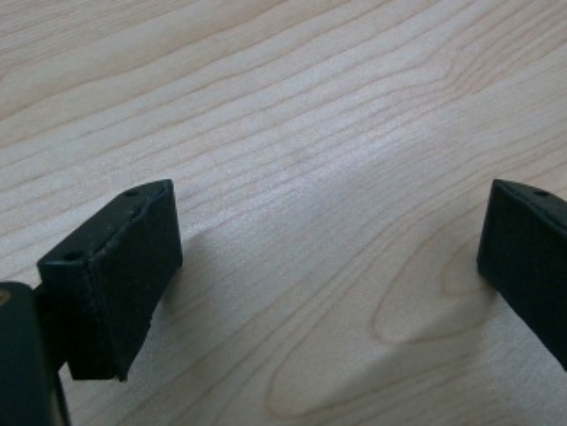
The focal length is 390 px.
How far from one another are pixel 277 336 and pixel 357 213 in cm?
3.9

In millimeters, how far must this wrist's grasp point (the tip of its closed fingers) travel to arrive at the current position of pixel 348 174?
13

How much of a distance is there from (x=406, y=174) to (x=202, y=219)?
6.0cm

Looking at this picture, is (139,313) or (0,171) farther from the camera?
(0,171)

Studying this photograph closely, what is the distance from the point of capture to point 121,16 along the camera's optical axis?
141 mm

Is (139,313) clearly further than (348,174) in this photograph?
No

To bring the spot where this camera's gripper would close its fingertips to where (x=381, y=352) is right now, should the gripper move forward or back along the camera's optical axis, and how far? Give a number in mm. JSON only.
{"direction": "back", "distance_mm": 20}

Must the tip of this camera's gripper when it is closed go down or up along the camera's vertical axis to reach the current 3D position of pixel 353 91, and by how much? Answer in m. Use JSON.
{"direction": "up", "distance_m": 0.042}

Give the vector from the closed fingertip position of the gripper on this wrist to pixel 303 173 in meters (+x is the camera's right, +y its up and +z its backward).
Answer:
(-0.010, 0.014, -0.001)

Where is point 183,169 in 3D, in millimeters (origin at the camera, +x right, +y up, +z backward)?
(-29, 13, -114)

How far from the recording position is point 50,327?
0.206 ft

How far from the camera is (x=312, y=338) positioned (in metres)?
0.093

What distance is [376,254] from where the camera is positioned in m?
0.102

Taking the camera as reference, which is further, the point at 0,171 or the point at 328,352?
the point at 0,171

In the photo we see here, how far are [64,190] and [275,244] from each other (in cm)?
6.3

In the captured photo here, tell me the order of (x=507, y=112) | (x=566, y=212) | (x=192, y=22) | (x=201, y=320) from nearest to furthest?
(x=566, y=212) → (x=201, y=320) → (x=507, y=112) → (x=192, y=22)

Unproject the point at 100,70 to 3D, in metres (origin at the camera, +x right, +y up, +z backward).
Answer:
(-0.061, 0.047, -0.131)

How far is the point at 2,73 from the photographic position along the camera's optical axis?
13.1 centimetres

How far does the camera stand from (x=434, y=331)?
0.304 feet

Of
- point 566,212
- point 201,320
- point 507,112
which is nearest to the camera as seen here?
point 566,212

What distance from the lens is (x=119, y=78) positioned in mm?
129

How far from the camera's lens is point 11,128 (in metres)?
0.122

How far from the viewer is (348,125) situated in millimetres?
119

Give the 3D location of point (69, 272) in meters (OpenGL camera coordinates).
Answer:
(-0.034, -0.009, -0.063)

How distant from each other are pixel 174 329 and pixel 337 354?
0.132 ft

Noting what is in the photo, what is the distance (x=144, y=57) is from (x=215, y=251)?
0.245 feet
